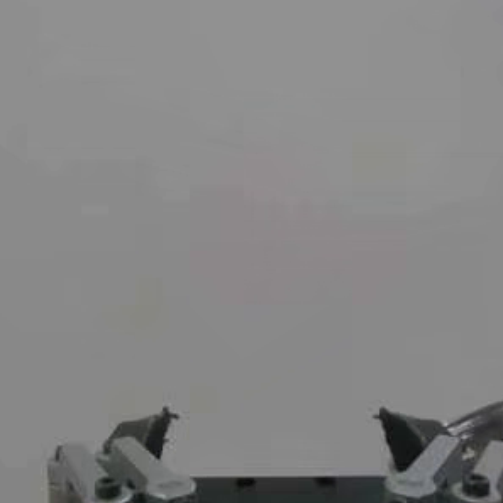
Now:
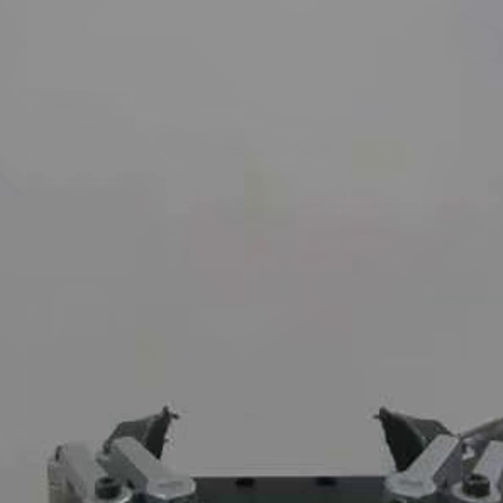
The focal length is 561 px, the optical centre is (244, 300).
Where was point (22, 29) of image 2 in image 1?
[20, 11]
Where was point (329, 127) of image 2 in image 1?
[329, 111]
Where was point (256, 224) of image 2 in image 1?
[256, 208]
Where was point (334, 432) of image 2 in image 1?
[334, 416]
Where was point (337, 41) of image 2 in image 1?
[338, 24]
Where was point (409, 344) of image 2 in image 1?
[409, 329]
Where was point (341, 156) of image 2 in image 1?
[341, 140]
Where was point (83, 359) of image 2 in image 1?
[83, 343]
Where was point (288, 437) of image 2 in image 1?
[288, 421]
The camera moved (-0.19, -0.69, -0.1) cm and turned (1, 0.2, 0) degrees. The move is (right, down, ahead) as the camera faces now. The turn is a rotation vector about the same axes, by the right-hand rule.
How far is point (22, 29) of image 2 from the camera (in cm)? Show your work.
In image 1: (20, 11)
Lens distortion: small
With the camera's turn undone = (20, 11) rotated by (-1, -0.2, 0) degrees = (20, 23)
Disparity in y = 23 − 29 = -6 px, too small to triangulate
Estimated depth ≈ 65.2 cm
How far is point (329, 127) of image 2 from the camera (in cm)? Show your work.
In image 1: (329, 111)
Lens distortion: small
With the camera's turn undone = (329, 111) rotated by (-1, -0.2, 0) degrees = (327, 122)
Disparity in y = 122 − 127 = -5 px, too small to triangulate
Estimated depth ≈ 72.4 cm
